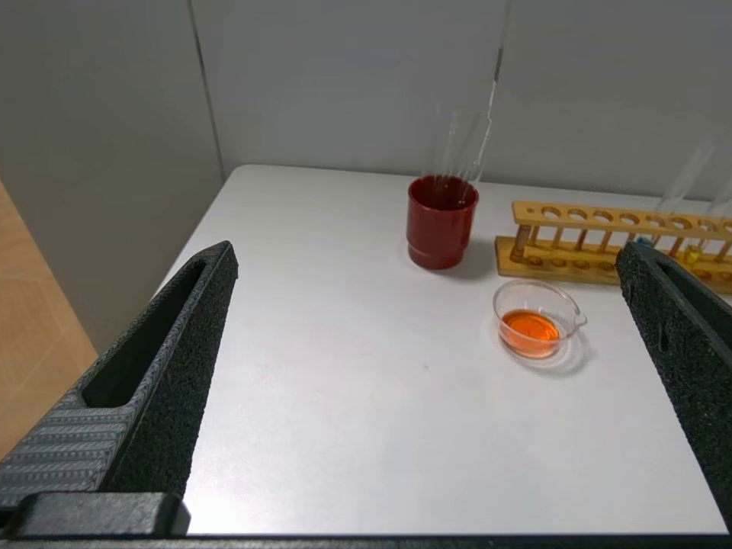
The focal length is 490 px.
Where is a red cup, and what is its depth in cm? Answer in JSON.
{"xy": [443, 197], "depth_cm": 59.9}
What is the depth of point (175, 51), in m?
0.67
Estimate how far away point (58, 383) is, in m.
1.33
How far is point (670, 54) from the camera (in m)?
0.62
